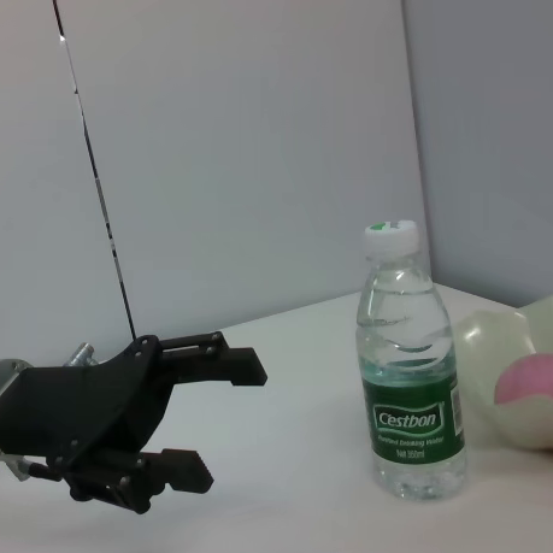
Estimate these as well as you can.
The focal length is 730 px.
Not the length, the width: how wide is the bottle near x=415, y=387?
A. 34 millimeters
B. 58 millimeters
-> B. 58 millimeters
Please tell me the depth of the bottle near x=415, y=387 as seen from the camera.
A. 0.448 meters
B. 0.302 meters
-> A. 0.448 meters
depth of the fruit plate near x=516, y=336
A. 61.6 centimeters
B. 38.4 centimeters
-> A. 61.6 centimeters
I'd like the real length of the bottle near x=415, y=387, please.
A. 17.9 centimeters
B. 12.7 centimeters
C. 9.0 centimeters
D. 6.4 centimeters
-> A. 17.9 centimeters
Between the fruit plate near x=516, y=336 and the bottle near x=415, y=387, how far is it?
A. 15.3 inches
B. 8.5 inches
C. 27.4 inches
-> B. 8.5 inches
